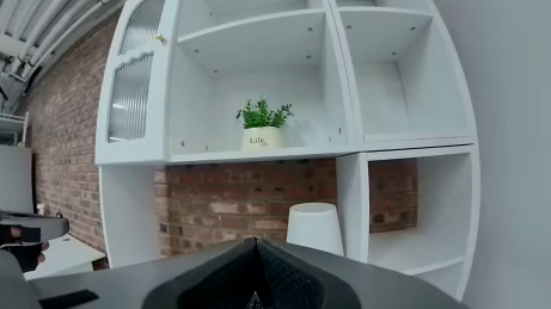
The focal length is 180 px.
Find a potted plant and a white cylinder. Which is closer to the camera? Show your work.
Potted plant: at (262, 123), depth ≈ 49.8 cm
White cylinder: at (316, 226), depth ≈ 36.4 cm
Depths: 36.4 < 49.8
Closer: white cylinder
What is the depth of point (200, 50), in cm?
46.3
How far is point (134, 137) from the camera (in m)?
0.41
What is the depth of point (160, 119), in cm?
38.3
